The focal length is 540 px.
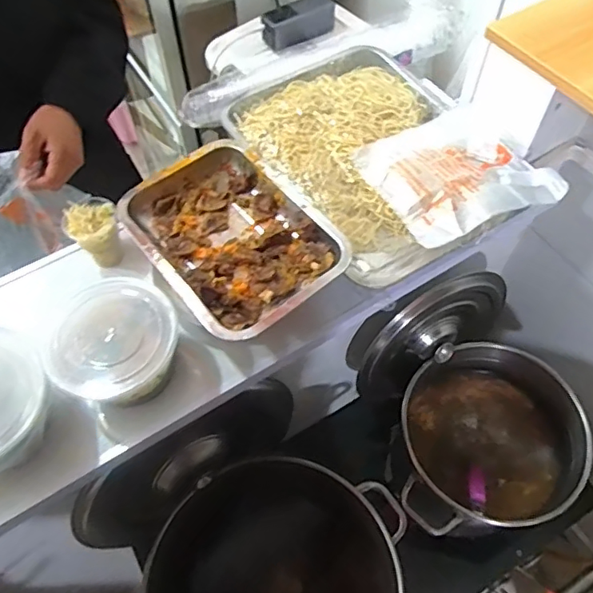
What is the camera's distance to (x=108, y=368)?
0.552m

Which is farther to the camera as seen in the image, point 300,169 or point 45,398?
point 300,169

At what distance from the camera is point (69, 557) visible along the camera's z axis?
97.8 centimetres

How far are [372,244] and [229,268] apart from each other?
7.56 inches

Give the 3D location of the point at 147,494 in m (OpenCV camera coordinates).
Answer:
(-0.212, 0.281, 0.770)

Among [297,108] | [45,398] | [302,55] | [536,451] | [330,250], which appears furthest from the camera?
[536,451]

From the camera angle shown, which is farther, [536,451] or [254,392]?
[536,451]

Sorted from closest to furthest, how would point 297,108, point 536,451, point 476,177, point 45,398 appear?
1. point 45,398
2. point 476,177
3. point 297,108
4. point 536,451

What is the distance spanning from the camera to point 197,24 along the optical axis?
1050mm

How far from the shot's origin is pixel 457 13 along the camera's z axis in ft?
2.858

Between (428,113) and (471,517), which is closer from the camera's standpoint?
(428,113)

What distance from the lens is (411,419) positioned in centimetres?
102.0

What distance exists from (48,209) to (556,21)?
0.646 meters

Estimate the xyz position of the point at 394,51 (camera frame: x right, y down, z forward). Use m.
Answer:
(0.157, -0.392, 0.866)

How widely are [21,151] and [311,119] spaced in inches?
15.21

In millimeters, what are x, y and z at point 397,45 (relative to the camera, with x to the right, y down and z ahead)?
(164, -407, 877)

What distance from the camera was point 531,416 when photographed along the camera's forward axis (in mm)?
1001

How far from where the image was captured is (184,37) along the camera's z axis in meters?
1.050

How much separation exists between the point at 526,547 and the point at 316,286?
0.835 m

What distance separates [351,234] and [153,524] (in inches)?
20.63

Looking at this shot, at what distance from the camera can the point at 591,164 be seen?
819 mm

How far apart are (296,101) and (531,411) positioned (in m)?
0.694

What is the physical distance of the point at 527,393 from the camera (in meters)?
1.025
